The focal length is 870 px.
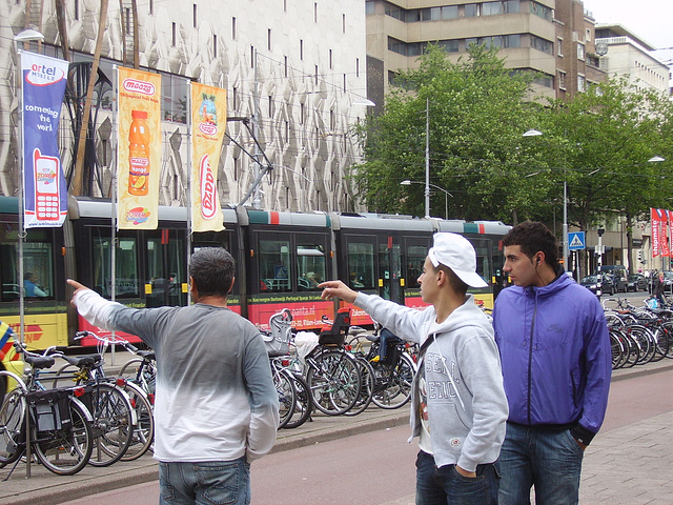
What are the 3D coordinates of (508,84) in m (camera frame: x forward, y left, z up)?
(50.28, -9.97, 9.73)

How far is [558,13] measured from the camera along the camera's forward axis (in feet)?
255

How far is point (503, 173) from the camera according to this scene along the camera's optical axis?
44625 mm

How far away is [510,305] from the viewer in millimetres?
4180

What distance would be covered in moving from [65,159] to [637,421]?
89.5 feet

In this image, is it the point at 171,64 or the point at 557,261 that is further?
the point at 171,64

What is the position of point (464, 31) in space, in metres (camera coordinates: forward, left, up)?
(71.38, -10.52, 18.22)

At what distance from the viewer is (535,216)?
58.4m

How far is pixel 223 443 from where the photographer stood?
11.4 ft

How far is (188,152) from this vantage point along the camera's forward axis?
62.2ft

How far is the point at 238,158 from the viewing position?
42.8 meters

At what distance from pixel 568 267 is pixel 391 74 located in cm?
2039

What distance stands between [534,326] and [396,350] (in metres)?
6.77

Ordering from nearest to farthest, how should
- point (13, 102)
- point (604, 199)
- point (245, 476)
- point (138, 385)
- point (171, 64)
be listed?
point (245, 476) → point (138, 385) → point (13, 102) → point (171, 64) → point (604, 199)

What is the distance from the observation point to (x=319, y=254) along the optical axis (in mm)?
22594

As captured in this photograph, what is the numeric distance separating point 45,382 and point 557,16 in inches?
2999

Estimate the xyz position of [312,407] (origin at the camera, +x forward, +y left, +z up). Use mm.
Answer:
(9719, 265, -1739)

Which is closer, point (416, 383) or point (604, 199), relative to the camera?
point (416, 383)

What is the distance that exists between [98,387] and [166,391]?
4269 millimetres

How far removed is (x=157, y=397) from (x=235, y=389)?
357 millimetres

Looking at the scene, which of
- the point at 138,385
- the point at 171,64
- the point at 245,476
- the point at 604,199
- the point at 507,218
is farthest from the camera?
the point at 604,199

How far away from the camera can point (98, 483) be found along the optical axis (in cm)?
691

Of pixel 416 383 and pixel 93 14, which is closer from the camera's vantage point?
pixel 416 383
